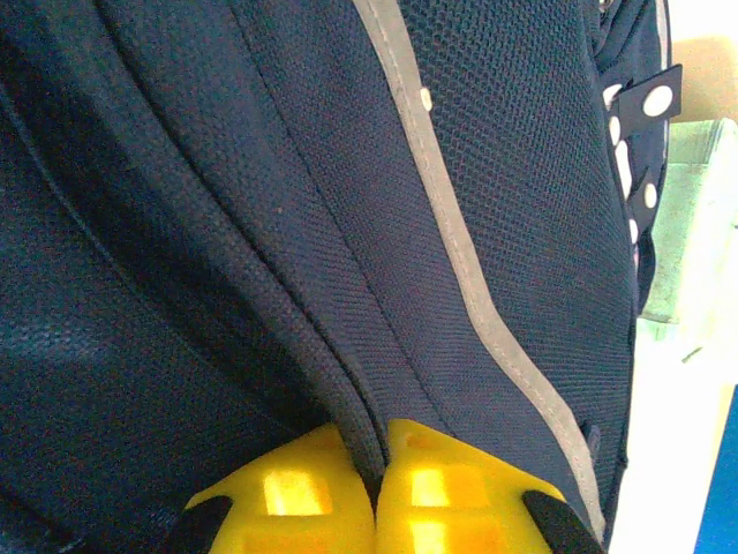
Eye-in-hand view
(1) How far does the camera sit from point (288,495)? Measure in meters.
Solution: Approximately 0.066 meters.
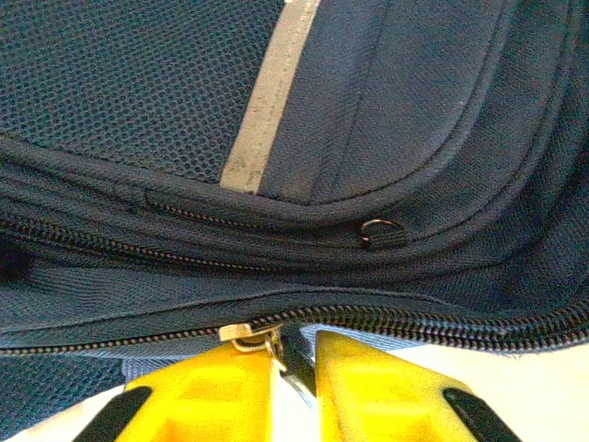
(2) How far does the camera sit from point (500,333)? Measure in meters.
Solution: Approximately 0.082 meters.
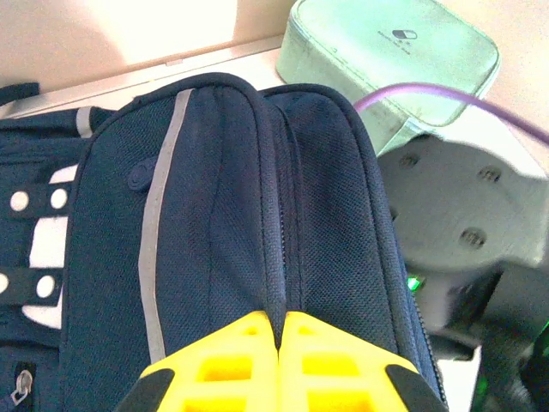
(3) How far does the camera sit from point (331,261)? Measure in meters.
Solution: Approximately 0.103 meters.
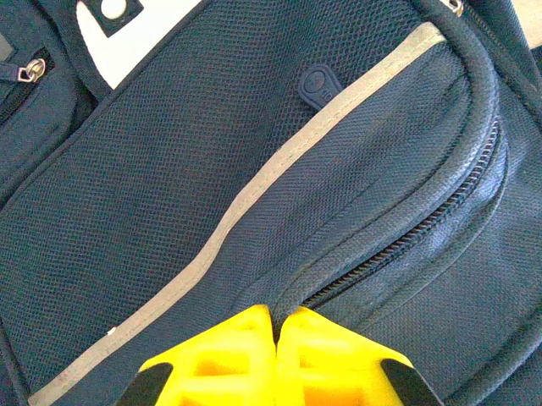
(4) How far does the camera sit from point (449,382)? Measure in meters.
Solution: Approximately 0.107 meters.
